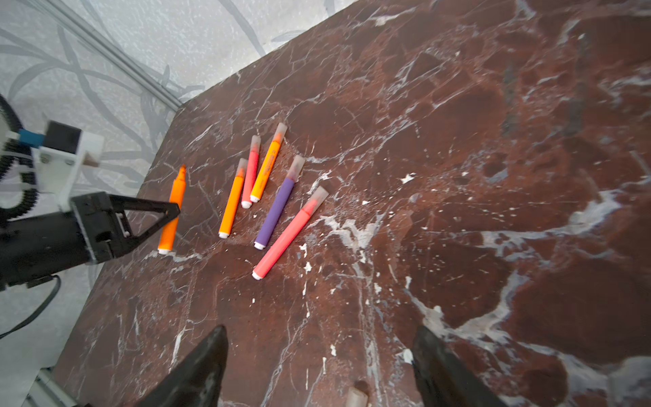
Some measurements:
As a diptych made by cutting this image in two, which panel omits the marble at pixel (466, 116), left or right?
left
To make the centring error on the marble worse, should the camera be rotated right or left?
left
